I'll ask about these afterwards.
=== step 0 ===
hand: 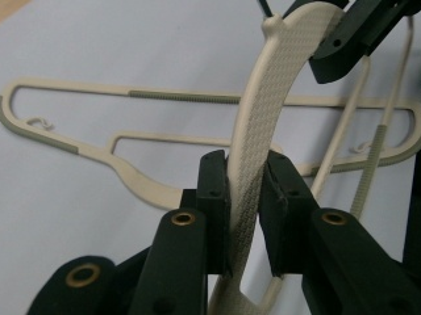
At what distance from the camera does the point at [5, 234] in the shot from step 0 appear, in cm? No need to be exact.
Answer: 22 centimeters
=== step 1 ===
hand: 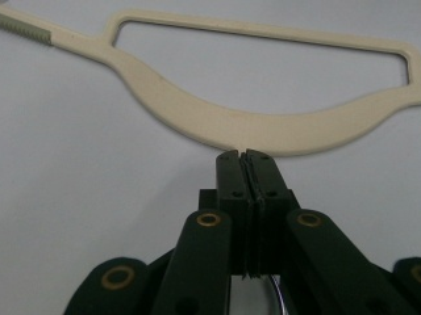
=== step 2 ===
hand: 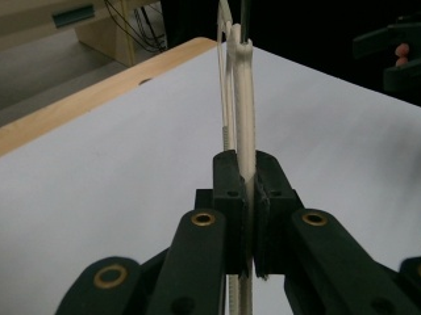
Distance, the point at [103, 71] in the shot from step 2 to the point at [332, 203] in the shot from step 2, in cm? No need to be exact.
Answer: 169 centimeters
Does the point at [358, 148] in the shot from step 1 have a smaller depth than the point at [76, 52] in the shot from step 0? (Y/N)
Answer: Y
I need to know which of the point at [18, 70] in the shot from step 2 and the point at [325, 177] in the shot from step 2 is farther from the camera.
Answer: The point at [18, 70] in the shot from step 2
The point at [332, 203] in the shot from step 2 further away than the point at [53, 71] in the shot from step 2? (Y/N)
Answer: N
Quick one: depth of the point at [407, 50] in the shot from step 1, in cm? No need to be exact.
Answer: 14 centimeters
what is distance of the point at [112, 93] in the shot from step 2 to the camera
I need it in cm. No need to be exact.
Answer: 55 centimeters
